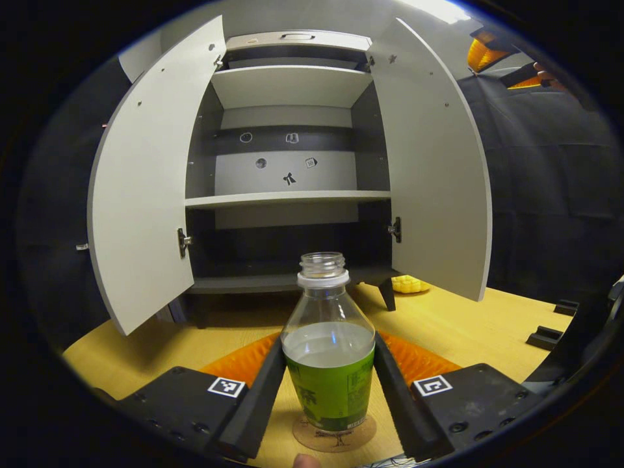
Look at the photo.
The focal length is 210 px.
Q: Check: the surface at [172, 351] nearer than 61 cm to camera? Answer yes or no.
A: yes
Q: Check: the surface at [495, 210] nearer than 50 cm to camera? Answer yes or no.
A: no
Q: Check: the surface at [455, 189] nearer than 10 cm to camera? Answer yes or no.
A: no
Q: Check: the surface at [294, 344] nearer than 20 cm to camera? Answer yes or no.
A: yes
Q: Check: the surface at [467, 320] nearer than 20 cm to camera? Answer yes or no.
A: no
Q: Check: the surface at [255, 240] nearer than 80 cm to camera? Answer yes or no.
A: yes
